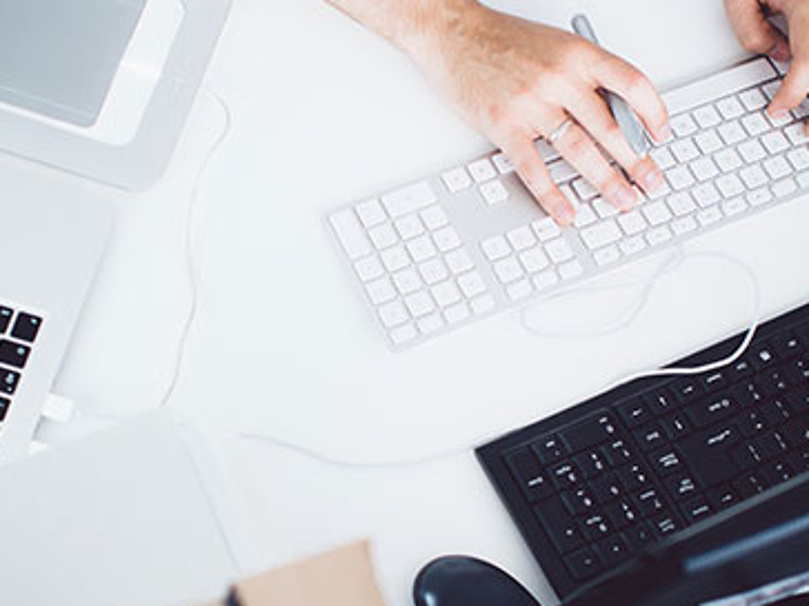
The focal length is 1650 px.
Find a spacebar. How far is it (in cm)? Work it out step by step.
Position in the image: (721, 85)
Opposite edges: (665, 105), (774, 67)
Size in pixels = sqrt((774 - 665)**2 + (105 - 67)**2) = 115 px
Real size ~ 8.8 cm
Distance = focal length * real size / size in pixels = 1650 * 8.8 / 115 = 126.3 cm
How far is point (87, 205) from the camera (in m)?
1.14
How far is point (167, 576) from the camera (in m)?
0.90
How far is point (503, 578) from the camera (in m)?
1.11
